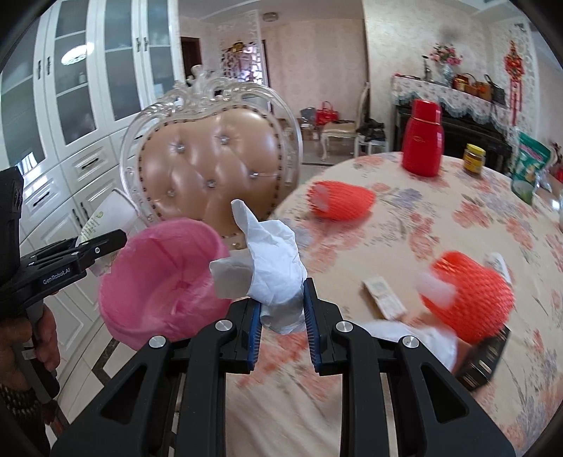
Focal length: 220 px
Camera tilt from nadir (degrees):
53°
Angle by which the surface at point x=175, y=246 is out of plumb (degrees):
1°
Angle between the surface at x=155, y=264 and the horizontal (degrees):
88°
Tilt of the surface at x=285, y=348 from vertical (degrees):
90°
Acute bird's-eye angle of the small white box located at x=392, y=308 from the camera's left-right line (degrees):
75°
